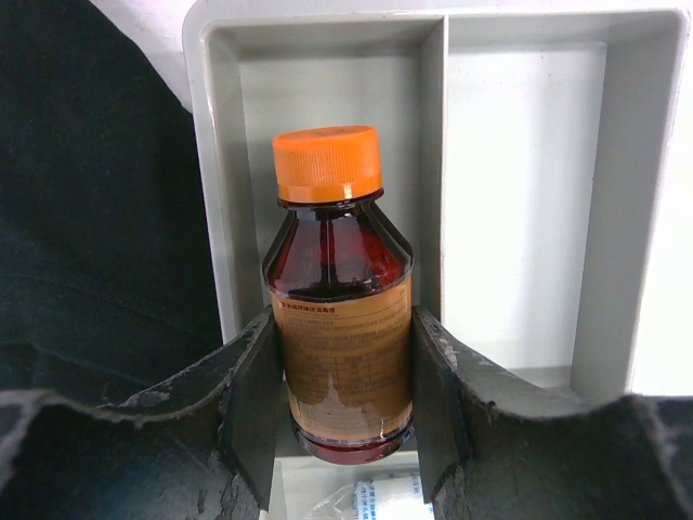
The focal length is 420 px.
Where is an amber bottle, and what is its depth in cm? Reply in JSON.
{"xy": [341, 326], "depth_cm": 10.9}
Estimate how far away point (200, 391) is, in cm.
7.7
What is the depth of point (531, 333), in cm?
17.4
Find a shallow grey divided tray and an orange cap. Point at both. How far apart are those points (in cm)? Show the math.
Shallow grey divided tray: at (208, 163), depth ≈ 12.1 cm
Orange cap: at (326, 163), depth ≈ 10.0 cm
Offset across the image ≈ 3.6 cm
Depth offset = 12.1 − 10.0 = 2.1 cm
Distance = √(offset across the image² + depth offset²) = √(3.6² + 2.1²) = 4.2 cm
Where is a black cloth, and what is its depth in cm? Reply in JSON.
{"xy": [99, 217], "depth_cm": 14.3}
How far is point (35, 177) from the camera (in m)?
0.14
